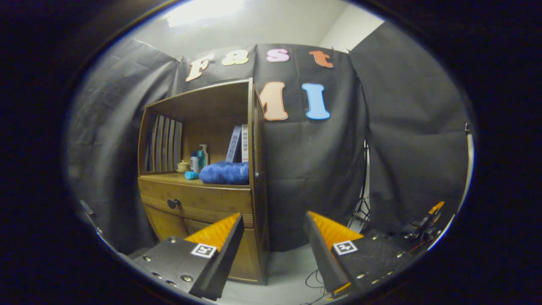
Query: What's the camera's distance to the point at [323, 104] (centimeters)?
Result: 80.3cm or so.
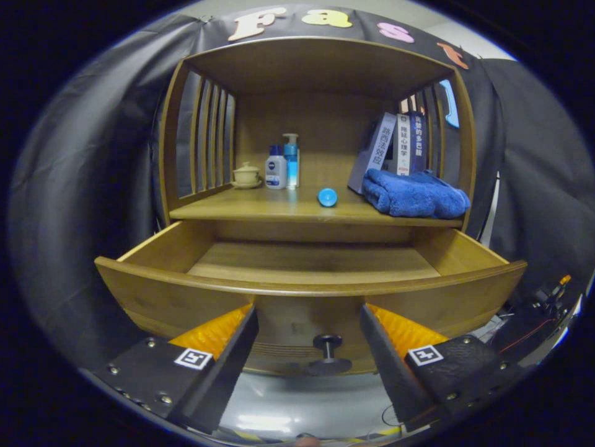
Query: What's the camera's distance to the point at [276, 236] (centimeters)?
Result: 45.0cm or so.
